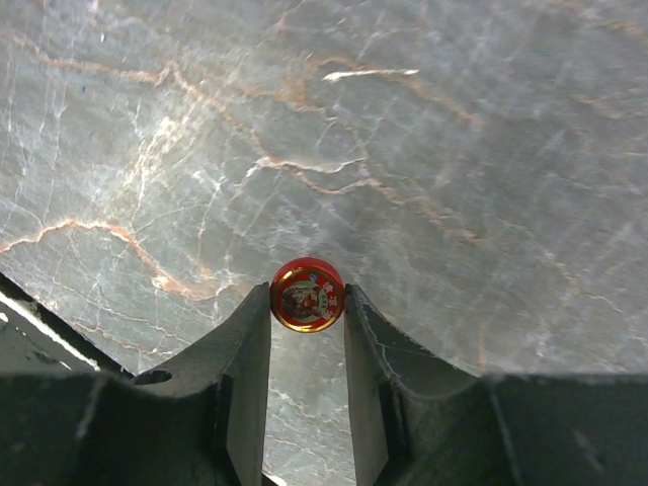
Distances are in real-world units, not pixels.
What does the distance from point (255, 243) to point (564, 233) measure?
123 mm

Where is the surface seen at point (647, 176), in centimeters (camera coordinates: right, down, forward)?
(12.5, -2.6, 17.1)

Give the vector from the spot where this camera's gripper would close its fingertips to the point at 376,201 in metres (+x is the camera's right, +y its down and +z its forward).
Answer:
(0.026, -0.033, 0.023)

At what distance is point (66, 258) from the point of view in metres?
0.176

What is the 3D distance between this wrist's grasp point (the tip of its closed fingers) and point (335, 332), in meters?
0.042

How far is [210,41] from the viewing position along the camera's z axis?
0.158 metres

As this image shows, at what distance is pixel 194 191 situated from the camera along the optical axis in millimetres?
170

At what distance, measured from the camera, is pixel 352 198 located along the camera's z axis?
172 mm

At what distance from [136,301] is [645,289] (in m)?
0.211

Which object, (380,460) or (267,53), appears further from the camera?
(267,53)

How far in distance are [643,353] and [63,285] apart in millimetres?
247

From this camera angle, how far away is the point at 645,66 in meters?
0.161

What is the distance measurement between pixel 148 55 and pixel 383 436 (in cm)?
15.5

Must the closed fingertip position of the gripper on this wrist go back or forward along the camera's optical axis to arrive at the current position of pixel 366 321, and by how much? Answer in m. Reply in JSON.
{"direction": "back", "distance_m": 0.044}

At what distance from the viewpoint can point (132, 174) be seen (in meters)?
0.169

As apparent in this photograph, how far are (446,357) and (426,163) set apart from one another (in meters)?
0.083

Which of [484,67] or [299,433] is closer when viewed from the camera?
[484,67]

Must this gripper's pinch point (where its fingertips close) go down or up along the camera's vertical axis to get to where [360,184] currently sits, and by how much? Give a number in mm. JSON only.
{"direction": "up", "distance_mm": 40}

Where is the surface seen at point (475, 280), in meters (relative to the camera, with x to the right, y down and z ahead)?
(0.062, 0.016, 0.180)

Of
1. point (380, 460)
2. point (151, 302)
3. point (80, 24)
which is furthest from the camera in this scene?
point (151, 302)

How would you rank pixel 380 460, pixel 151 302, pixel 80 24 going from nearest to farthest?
pixel 380 460, pixel 80 24, pixel 151 302

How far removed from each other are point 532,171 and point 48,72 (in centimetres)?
18.7

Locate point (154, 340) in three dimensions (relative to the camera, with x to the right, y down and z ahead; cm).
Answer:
(-7.3, 4.2, 18.5)

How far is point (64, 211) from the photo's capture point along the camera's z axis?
0.563ft

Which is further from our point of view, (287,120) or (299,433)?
(299,433)

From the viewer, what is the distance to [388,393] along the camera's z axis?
6.3 centimetres

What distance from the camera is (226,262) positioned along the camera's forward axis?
177mm
